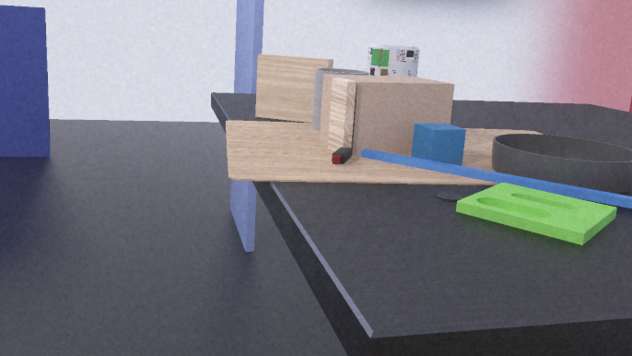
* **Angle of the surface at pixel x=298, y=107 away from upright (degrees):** 0 deg
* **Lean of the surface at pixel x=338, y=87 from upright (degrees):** 0 deg
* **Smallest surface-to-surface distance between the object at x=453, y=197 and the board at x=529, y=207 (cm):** 1.0 centimetres
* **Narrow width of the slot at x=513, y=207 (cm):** 2.4 centimetres
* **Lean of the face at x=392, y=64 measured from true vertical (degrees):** 0 deg
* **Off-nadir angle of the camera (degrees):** 75 deg
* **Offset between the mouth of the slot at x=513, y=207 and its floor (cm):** 0.5 centimetres
